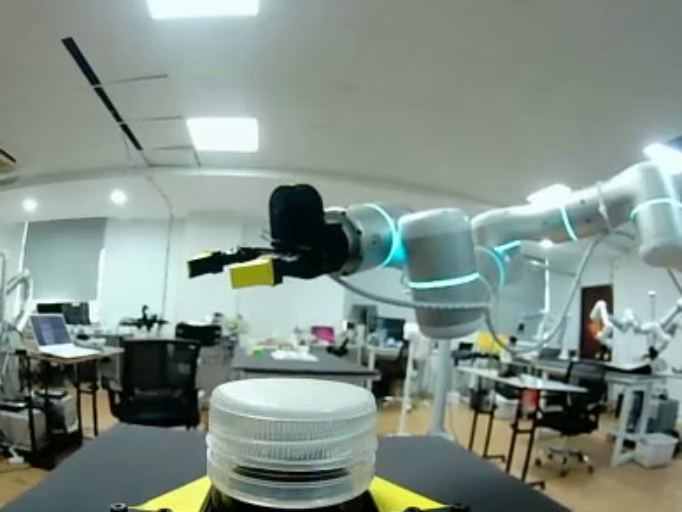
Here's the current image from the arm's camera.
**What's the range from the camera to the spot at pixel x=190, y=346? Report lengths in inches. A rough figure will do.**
around 76 in

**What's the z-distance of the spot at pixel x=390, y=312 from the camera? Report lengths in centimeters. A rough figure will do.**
around 466 cm

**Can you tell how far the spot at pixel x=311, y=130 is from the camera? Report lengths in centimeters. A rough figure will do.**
around 283 cm

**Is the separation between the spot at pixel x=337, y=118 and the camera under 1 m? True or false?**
false

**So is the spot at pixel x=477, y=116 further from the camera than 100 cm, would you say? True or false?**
true

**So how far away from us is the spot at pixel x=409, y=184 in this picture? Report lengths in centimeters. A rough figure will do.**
around 388 cm

